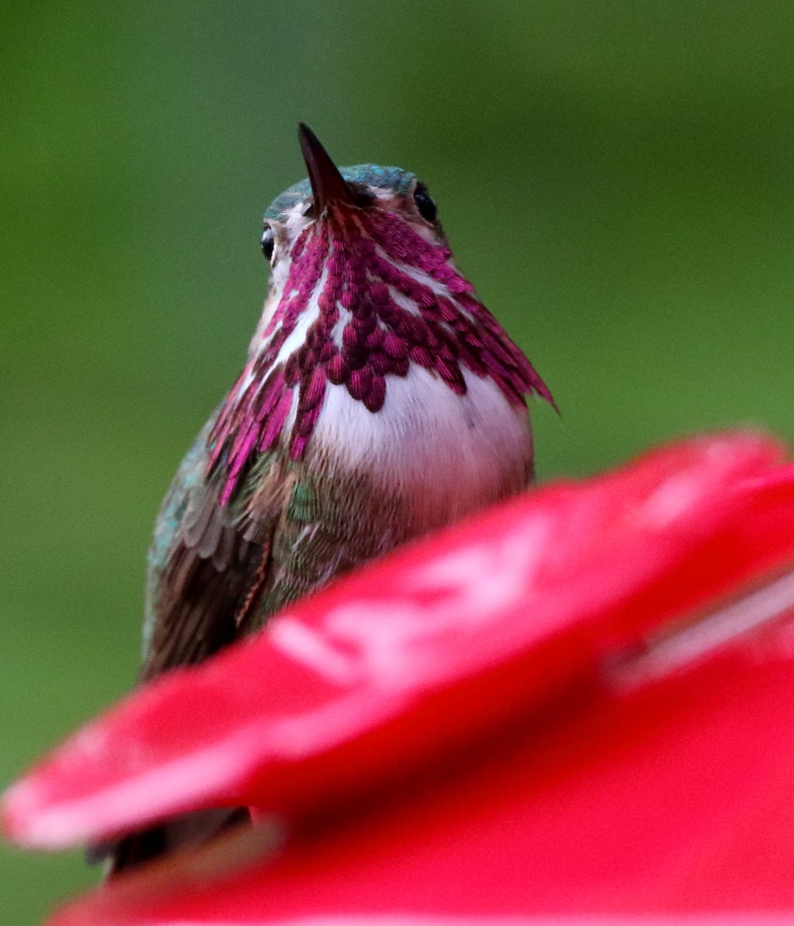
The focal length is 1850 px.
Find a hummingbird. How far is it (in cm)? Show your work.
Location: (333, 423)
Opposite edges: (111, 867), (433, 201)
Size in pixels = √((433 - 111)² + (867 - 201)²) = 740 px
Real size ≈ 5.2 cm
Depth = focal length × real size / size in pixels = 1850 × 5.2 / 740 = 13.0 cm
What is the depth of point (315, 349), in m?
0.127
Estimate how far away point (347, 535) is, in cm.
12.7
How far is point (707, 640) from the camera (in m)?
0.082
